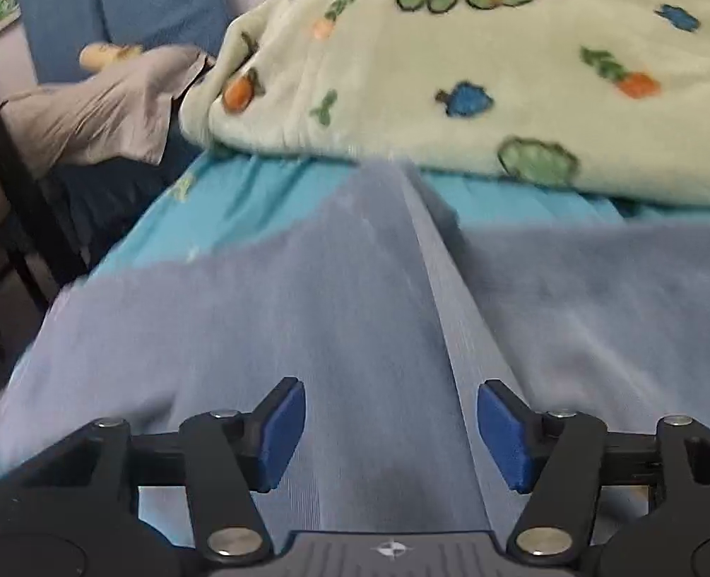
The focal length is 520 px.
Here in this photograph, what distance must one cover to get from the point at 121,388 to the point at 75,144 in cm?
72.1

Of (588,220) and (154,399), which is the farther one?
(588,220)

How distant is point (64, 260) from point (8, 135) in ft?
0.769

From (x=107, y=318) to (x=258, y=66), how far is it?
36.1 centimetres

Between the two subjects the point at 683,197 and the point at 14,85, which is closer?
the point at 683,197

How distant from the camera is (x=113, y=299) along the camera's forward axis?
0.425m

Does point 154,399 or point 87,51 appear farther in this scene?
point 87,51

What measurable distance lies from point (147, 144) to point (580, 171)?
0.693 metres

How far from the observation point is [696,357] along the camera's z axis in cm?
24.0

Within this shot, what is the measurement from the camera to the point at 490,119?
0.447 meters

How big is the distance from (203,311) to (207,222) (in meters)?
0.183

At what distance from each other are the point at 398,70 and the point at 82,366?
407 millimetres

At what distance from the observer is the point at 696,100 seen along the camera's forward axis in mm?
364

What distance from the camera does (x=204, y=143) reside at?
64.0cm

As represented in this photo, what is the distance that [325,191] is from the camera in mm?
516

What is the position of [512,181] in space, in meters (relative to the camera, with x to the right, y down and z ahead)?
(0.136, -0.093, 0.439)

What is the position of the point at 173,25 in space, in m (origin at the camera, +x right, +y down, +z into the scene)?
(-0.428, -0.594, 1.057)

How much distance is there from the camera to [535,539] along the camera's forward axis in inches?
2.21

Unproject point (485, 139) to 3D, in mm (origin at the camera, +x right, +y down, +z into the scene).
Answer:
(115, -131, 444)

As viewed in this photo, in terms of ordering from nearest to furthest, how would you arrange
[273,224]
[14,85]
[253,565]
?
[253,565]
[273,224]
[14,85]

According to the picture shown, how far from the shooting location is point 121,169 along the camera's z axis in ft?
3.044

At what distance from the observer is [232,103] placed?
60.3 cm

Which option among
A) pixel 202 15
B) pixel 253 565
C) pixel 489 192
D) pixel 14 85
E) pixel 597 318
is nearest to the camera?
pixel 253 565
